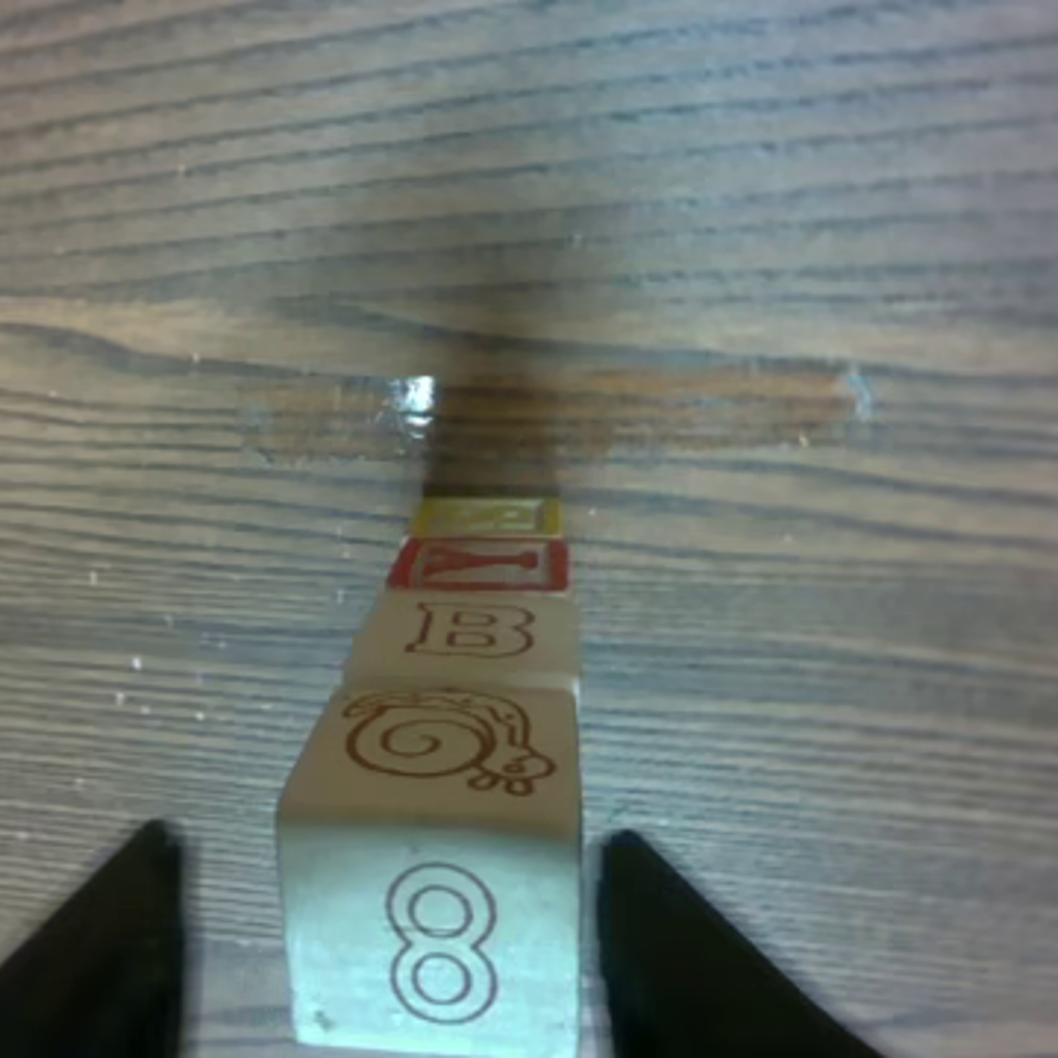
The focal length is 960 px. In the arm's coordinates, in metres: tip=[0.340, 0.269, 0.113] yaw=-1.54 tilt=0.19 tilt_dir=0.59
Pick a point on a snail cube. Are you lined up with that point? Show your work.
Snail cube: pixel (433, 789)
Spot straight below the gripper: (412, 875)
Error right in the picture ≈ 0.002 m
Error up in the picture ≈ 0.008 m
Picture right, in the arm's axes = (cos(yaw), sin(yaw)) = (cos(-1.54), sin(-1.54)) = (0.031, -1.000)
Picture up, in the arm's axes = (-sin(yaw), cos(yaw)) = (1.000, 0.031)
Move = error right × picture right + error up × picture up = 0.002 × (0.031, -1.000) + 0.008 × (1.000, 0.031) = (0.008, -0.002) m
New position = tip + move = (0.340, 0.269) + (0.008, -0.002) = (0.348, 0.267) m
Distance to move = √(0.008² + (-0.002)²) = 0.008 m
Lined up (within 0.02 m)? 0.008 < 0.02, so yes
